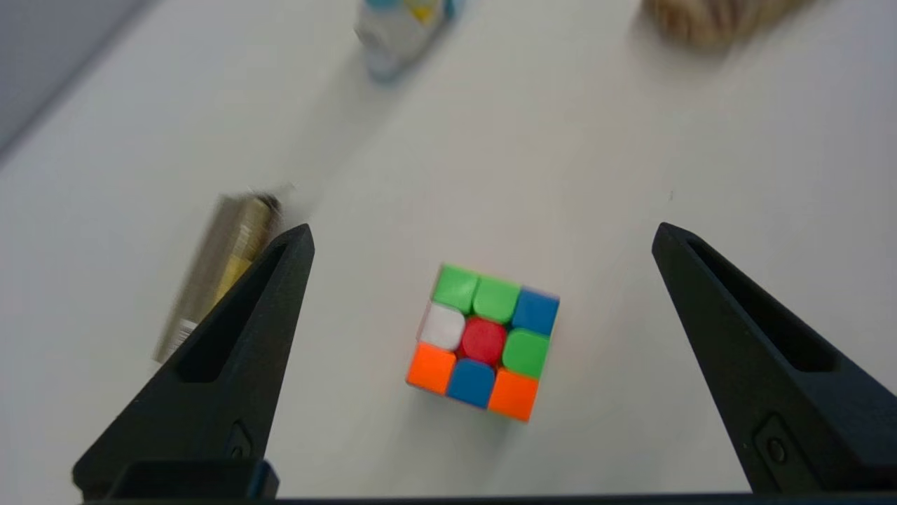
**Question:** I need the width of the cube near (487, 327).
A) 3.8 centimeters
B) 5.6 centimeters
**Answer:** B) 5.6 centimeters

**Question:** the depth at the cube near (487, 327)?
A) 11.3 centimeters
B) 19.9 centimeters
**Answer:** B) 19.9 centimeters

